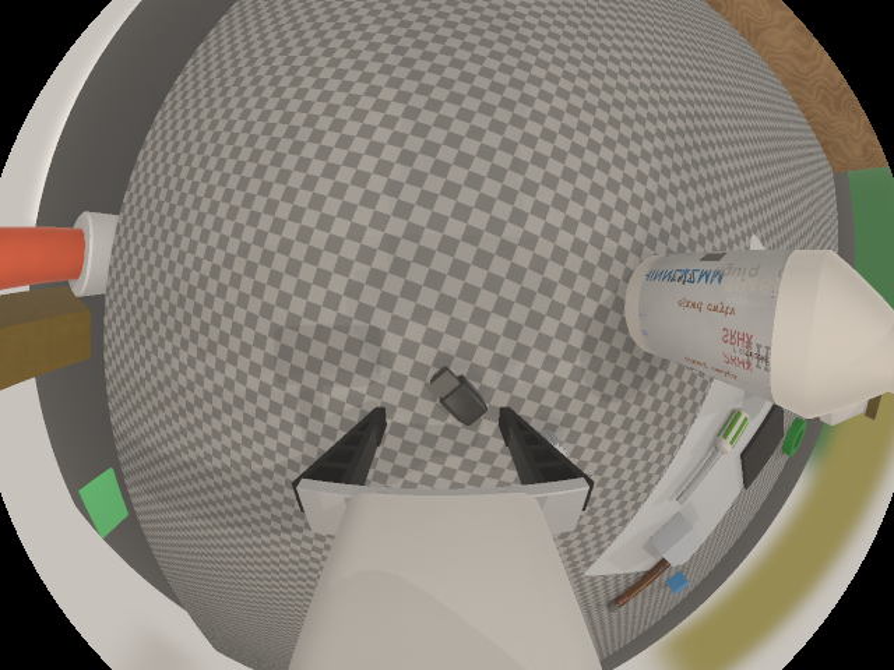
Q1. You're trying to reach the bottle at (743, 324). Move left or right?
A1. right

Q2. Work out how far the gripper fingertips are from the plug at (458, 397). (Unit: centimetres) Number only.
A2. 1.4

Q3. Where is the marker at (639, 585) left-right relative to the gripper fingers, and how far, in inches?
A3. right by 9.6

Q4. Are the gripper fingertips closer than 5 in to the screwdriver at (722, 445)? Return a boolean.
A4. false

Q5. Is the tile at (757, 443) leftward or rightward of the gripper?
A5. right

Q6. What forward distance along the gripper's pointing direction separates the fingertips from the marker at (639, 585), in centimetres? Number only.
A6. 1.1

